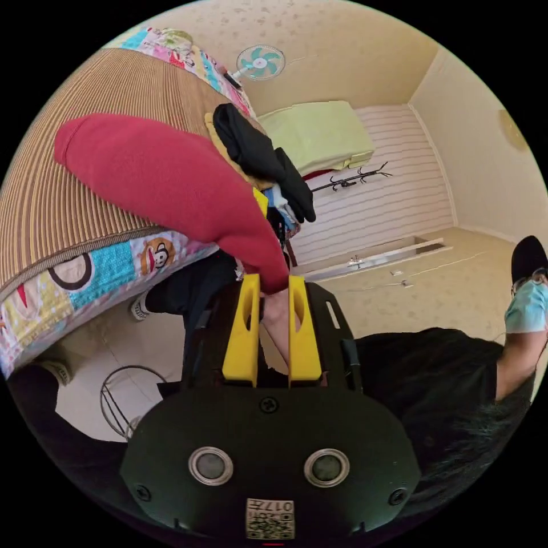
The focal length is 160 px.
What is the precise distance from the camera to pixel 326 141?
57.32 inches

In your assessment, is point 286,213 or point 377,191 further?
point 377,191

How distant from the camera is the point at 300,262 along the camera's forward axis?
2.621 meters

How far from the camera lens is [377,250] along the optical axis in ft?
6.679

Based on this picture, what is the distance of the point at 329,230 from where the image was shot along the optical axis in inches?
89.90

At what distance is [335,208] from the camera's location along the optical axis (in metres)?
2.125

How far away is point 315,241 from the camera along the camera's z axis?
7.927 feet

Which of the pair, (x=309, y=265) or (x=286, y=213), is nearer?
(x=286, y=213)

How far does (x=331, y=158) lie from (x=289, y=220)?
158.2 centimetres

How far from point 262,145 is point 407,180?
244.5cm

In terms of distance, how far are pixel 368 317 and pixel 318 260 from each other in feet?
5.629

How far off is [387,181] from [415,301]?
191.5 centimetres

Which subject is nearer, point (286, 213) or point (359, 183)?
point (286, 213)

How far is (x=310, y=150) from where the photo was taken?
1535mm

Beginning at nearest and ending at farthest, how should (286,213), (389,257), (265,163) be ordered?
(265,163) → (286,213) → (389,257)

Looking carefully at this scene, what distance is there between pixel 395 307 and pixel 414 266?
0.708 meters

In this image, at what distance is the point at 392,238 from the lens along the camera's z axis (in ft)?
6.614

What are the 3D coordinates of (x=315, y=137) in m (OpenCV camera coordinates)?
(0.459, -1.700, 1.451)

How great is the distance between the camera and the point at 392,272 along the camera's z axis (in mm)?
1276

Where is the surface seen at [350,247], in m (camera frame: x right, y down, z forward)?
(1.125, -0.479, 2.281)

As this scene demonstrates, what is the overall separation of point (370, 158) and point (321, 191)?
0.882 meters

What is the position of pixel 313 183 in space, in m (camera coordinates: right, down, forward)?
(0.520, -1.355, 2.021)

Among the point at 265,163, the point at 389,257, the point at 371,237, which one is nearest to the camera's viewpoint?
the point at 265,163
